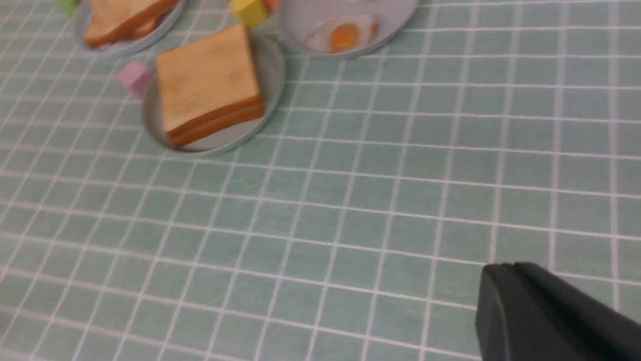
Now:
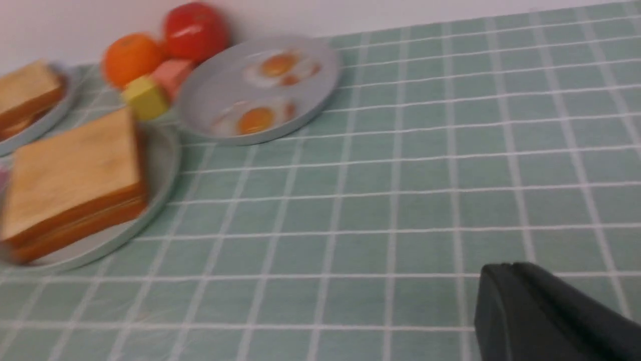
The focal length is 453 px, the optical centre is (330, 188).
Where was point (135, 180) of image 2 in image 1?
[255, 92]
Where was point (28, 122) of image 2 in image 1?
[153, 23]
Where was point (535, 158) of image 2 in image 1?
[578, 93]
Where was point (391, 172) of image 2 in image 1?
[457, 95]
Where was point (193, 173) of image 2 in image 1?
[295, 83]
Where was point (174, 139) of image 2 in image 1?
[276, 49]
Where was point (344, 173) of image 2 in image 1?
[417, 93]
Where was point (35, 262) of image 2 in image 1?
[186, 147]
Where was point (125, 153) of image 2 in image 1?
[246, 68]
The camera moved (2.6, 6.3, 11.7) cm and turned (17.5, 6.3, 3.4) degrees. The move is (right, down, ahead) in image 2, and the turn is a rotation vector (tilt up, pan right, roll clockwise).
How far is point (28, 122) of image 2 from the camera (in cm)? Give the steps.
In image 1: (153, 23)
Lens distortion: small
With the camera's turn undone = (153, 23) rotated by (-17.5, -6.3, -3.4) degrees = (100, 176)
Disparity in x = 100 - 28 = 72 px
Pixels from centre = 100 - 330 = -230 px
Depth = (focal length · move right - pixels from centre · move ahead) / disparity = (453 · 2.6 - (-230) · 11.7) / 72 = (1177.8 - (-2691)) / 72 = 3868.8 / 72 = 53.7 cm
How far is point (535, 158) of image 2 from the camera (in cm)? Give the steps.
In image 1: (578, 93)
Lens distortion: small
With the camera's turn undone = (578, 93) rotated by (-17.5, -6.3, -3.4) degrees = (511, 222)
Disparity in y = 222 - 158 = 64 px
Pixels from centre = 222 - 188 = 34 px
Depth = (focal length · move down - pixels from centre · move ahead) / disparity = (453 · 6.3 - 34 · 11.7) / 64 = (2853.9 - 397.8) / 64 = 2456.1 / 64 = 38.4 cm
